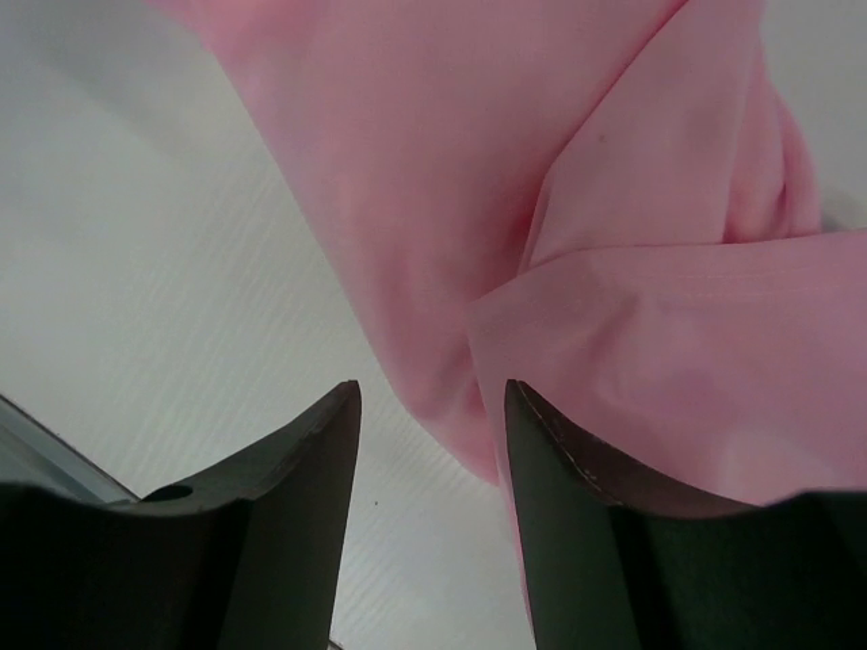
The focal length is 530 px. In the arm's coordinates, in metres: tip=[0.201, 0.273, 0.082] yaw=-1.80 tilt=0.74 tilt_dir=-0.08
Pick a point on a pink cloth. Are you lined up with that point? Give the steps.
Pink cloth: pixel (549, 190)
Spot straight below the gripper: (452, 354)
Offset right in the picture ≈ 0.035 m
Offset up in the picture ≈ 0.062 m
Picture right, in the arm's axes = (cos(yaw), sin(yaw)) = (cos(-1.80), sin(-1.80)) = (-0.227, -0.974)
Picture up, in the arm's axes = (-sin(yaw), cos(yaw)) = (0.974, -0.227)
Move = offset right × picture right + offset up × picture up = 0.035 × (-0.227, -0.974) + 0.062 × (0.974, -0.227) = (0.052, -0.048) m
Goal = tip + move = (0.201, 0.273) + (0.052, -0.048) = (0.253, 0.225) m
Length of the move = √(0.052² + (-0.048)²) = 0.071 m
Lined up (within 0.02 m)? 0.071 ≥ 0.02, so no
